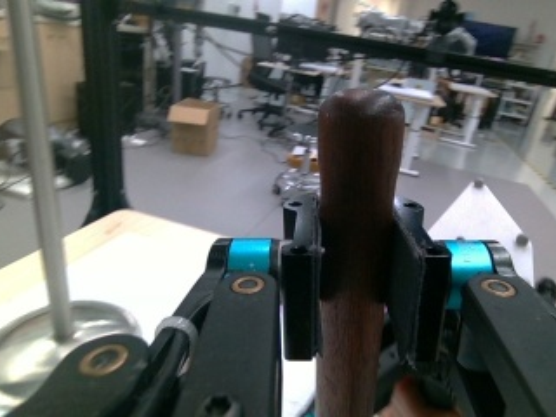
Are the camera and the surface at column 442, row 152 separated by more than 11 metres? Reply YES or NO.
NO.
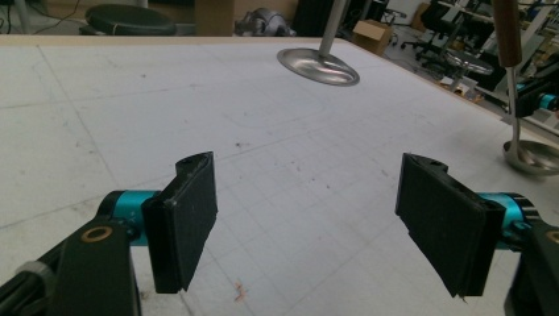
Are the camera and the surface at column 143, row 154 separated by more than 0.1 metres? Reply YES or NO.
YES.
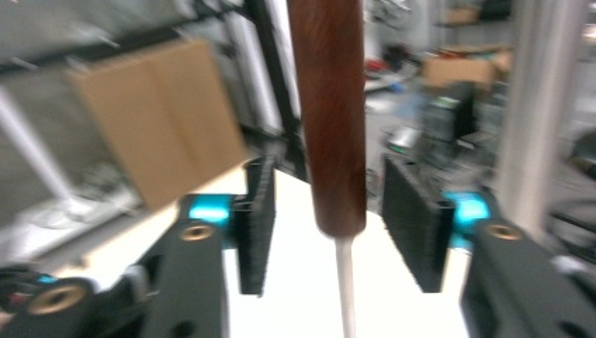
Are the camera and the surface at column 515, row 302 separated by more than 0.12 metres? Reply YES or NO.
NO.
